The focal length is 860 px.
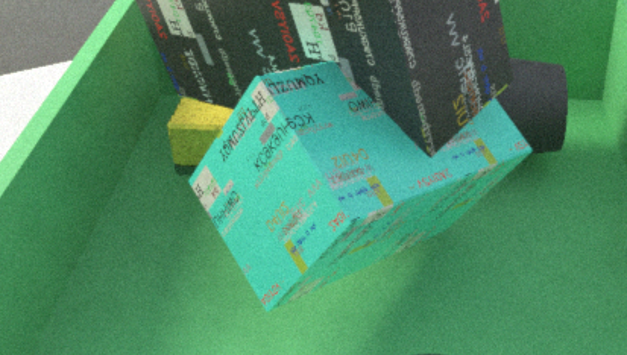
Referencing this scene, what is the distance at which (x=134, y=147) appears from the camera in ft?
1.67

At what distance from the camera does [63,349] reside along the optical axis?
37.8cm

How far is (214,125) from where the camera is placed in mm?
462

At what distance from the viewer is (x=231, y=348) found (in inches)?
14.63

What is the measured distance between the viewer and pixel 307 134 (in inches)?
12.49

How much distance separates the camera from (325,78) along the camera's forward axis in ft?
1.11

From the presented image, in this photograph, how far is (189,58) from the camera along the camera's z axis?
42.4cm

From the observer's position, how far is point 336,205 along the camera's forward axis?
307 millimetres
